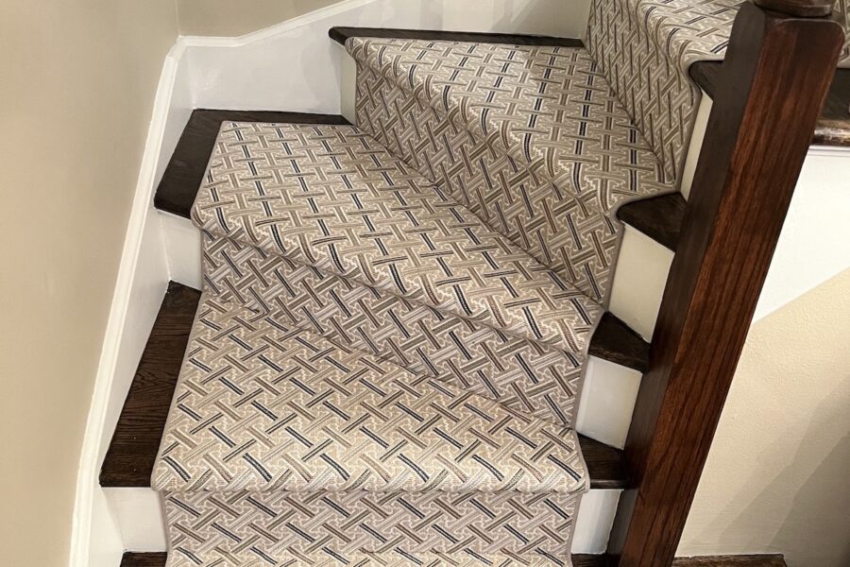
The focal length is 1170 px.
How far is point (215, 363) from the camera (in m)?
2.13
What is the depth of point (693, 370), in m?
1.90
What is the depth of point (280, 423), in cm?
202.3
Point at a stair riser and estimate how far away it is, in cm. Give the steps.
Pixel: (153, 519)
Edge pixels: (115, 519), (610, 519)
Size in the image = 610 - 115 = 495 px
Real size ≈ 87.0 cm
Depth = focal length × real size / size in the image = 1170 × 87.0 / 495 = 205.6 cm
